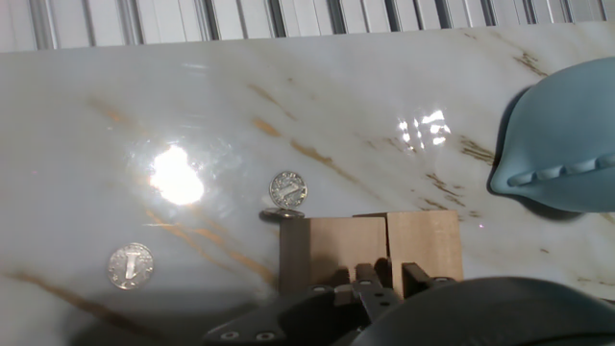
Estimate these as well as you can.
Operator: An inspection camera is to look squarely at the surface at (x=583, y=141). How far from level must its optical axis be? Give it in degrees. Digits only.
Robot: 13
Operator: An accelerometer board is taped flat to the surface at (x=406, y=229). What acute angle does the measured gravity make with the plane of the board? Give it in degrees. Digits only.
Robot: 89
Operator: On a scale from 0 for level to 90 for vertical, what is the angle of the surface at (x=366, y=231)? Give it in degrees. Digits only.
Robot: 2
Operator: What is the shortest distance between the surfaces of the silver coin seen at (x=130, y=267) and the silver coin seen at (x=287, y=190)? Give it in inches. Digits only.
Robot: 3.0
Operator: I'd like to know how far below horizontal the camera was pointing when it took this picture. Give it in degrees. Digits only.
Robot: 69
